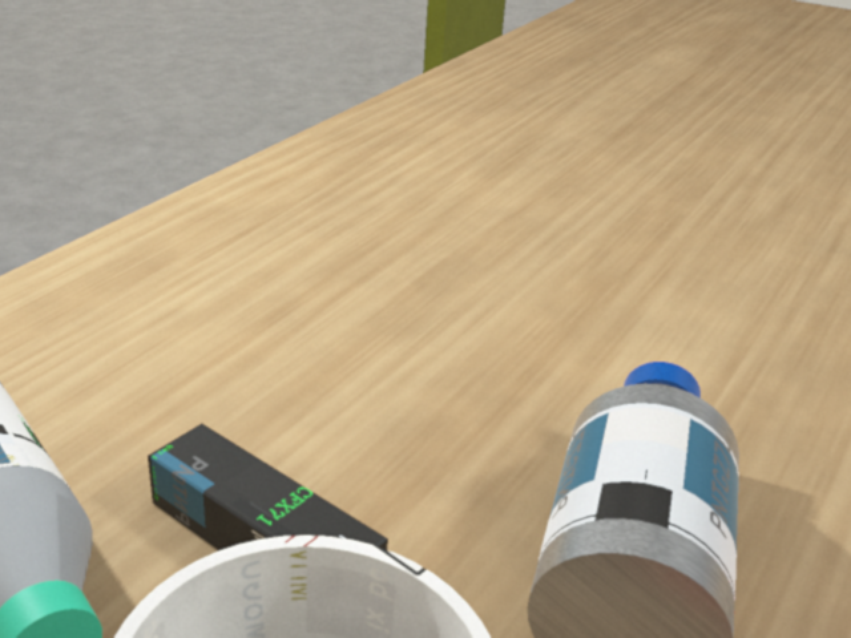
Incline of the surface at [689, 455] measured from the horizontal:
19°
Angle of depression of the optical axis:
31°
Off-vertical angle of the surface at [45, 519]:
47°
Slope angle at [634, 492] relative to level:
10°
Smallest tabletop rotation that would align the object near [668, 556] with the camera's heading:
13°
